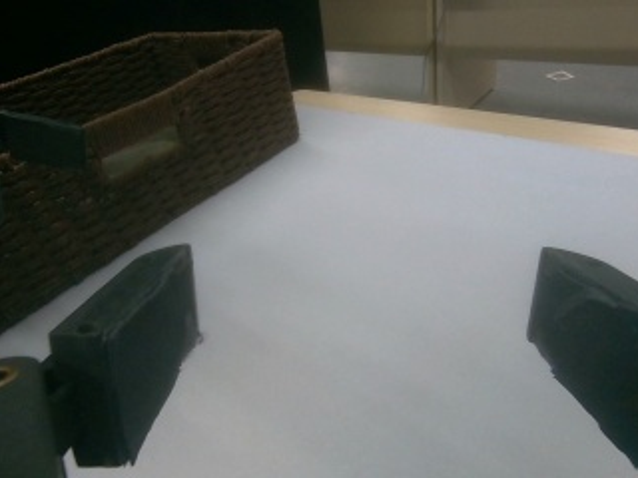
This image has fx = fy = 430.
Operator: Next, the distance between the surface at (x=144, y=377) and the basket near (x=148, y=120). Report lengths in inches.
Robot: 14.0 inches.
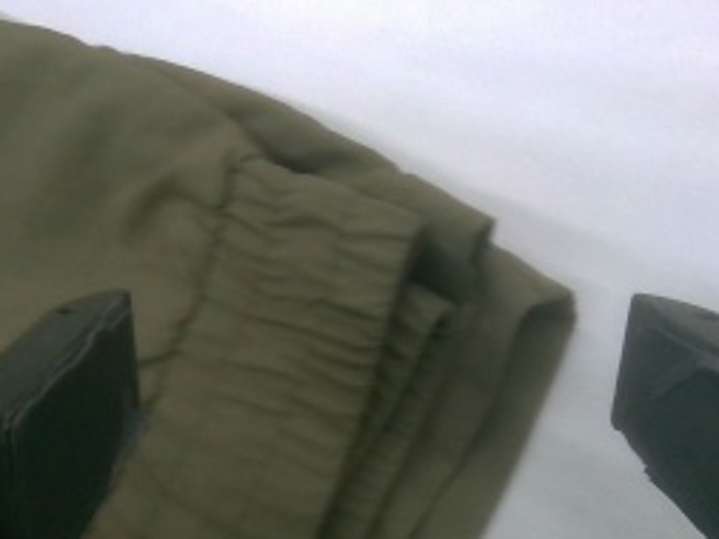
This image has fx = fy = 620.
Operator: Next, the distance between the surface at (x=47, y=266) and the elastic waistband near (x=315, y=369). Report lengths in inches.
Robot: 3.7 inches.
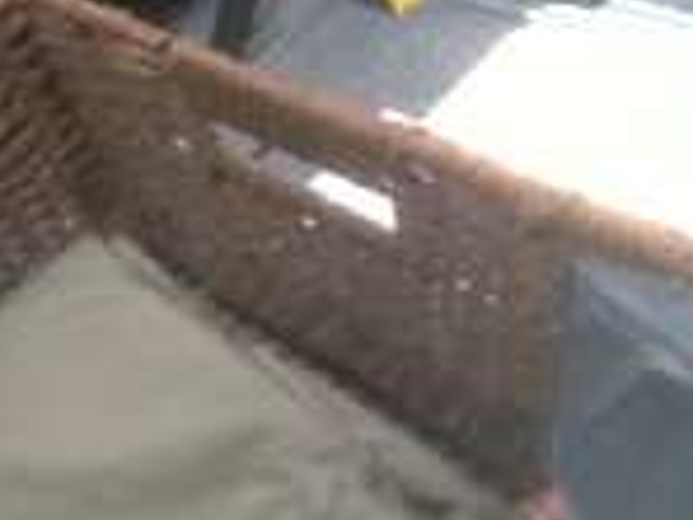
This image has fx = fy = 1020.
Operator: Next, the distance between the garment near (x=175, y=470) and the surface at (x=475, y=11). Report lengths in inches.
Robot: 48.6 inches.
